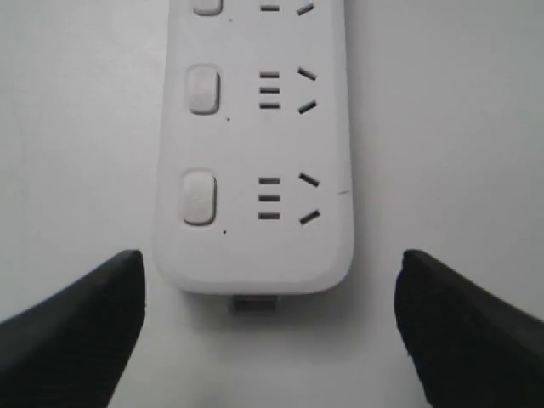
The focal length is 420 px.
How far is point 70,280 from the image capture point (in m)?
0.172

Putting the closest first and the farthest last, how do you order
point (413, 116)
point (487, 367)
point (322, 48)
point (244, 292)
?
point (487, 367) < point (244, 292) < point (322, 48) < point (413, 116)

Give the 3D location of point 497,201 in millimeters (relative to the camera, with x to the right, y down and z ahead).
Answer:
(98, 7, 183)

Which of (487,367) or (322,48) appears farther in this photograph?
(322,48)

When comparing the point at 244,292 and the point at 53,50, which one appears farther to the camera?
the point at 53,50

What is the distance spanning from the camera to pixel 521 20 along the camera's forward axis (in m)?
0.206

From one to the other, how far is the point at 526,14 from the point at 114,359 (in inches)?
9.12

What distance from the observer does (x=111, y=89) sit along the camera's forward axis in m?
0.194

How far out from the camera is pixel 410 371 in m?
0.164

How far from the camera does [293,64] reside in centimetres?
16.6

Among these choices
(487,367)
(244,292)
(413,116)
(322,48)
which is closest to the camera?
(487,367)

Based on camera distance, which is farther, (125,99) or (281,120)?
(125,99)

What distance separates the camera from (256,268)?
0.143m

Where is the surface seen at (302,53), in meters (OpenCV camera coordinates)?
(0.013, -0.053, 0.167)

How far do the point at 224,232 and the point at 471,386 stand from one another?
0.088 m

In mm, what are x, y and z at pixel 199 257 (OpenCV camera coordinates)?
(-25, 25, 145)

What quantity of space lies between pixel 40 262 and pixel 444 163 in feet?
0.580

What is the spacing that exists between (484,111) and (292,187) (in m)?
0.105

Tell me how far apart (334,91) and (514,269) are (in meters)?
0.105

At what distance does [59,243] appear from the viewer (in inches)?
6.91

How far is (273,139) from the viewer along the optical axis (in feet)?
0.515

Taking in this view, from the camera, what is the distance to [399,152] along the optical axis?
188mm

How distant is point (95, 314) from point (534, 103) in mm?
202
